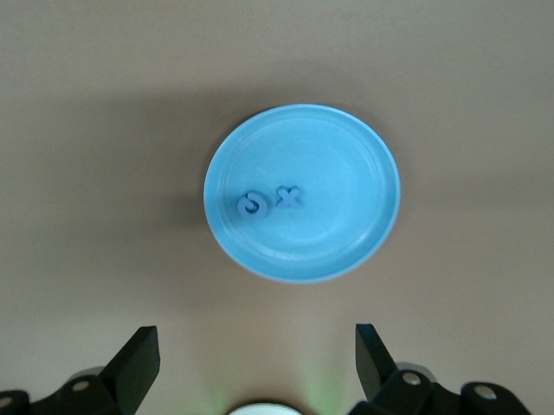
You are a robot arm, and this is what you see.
Prompt: Distance from camera: which is greater, the surface at (341,105) or the surface at (46,356)?
Response: The surface at (46,356)

